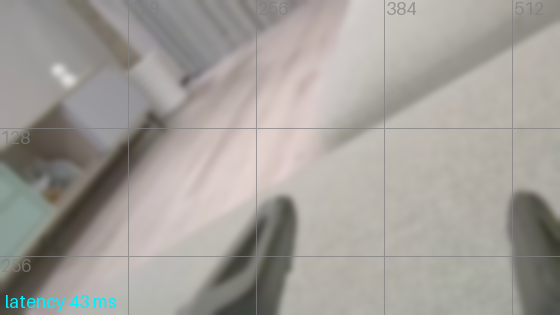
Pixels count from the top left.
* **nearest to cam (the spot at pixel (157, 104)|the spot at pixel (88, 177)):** The spot at pixel (88, 177)
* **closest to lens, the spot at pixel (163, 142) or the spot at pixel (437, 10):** The spot at pixel (437, 10)
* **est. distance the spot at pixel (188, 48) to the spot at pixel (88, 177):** 1.64 metres
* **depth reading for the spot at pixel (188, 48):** 4.10 metres
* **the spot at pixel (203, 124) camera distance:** 2.76 metres
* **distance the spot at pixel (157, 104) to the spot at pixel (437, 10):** 3.02 metres
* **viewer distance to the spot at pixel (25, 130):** 2.62 metres
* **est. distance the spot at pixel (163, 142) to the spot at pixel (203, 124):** 0.42 metres
